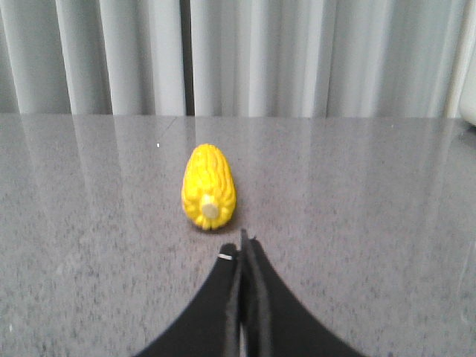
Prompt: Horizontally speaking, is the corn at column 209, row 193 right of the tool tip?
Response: Nope

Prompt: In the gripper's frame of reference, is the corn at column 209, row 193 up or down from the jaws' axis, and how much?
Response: 0.061 metres down

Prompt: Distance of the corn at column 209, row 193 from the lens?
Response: 0.320 metres

